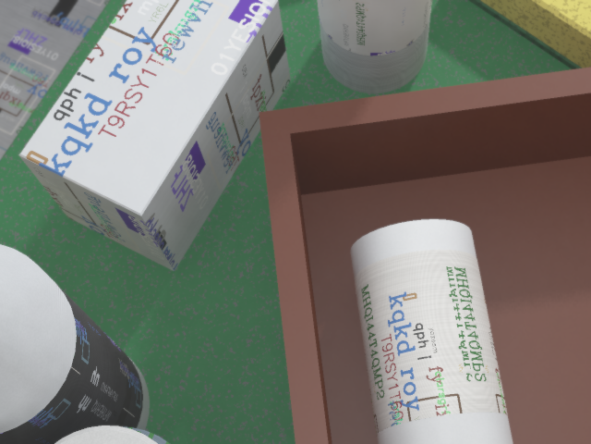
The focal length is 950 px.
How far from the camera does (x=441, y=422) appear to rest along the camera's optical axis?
0.402 meters

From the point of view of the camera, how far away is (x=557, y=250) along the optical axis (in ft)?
1.604

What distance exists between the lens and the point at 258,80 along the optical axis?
0.493 m

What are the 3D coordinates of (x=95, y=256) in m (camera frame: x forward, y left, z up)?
(0.511, 0.107, -0.019)

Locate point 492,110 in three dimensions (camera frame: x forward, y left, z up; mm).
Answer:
(446, -93, 52)

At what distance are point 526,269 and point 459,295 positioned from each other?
0.075 meters

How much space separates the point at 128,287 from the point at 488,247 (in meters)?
0.190

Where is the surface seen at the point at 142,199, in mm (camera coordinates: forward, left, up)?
(434, 70, 10)

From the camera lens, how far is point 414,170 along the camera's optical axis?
0.499m

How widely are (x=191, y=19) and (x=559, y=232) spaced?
0.710 feet

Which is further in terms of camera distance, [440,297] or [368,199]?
[368,199]

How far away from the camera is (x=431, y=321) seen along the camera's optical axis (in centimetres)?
41.9

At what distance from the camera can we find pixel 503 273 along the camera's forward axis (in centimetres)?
48.7

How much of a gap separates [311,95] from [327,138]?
8.9 centimetres

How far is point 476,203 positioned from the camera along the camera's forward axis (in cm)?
50.2

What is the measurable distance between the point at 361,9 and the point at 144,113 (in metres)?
0.116

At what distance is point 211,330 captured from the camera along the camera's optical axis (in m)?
0.490

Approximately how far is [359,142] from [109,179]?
0.396 ft

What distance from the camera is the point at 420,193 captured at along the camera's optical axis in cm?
50.6
